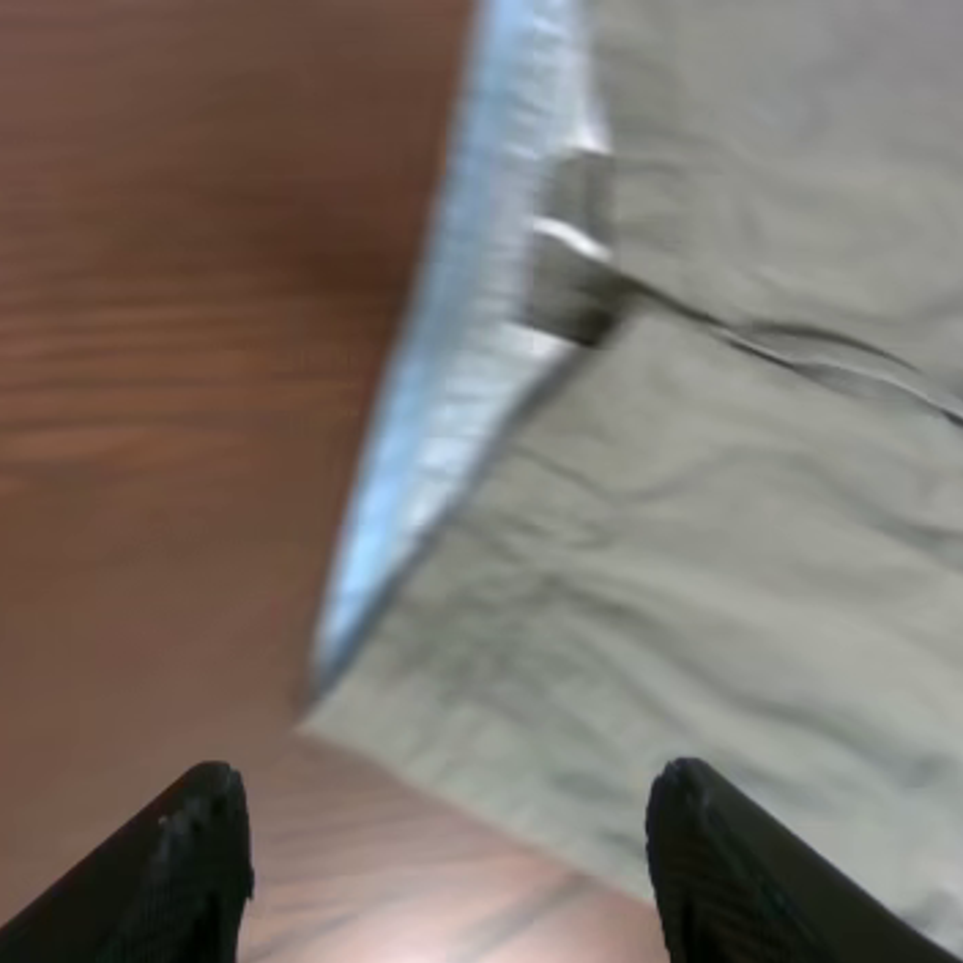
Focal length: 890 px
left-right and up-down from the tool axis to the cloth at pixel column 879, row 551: 18 cm to the right / 11 cm down.
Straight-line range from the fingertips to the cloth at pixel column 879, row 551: 32 cm.
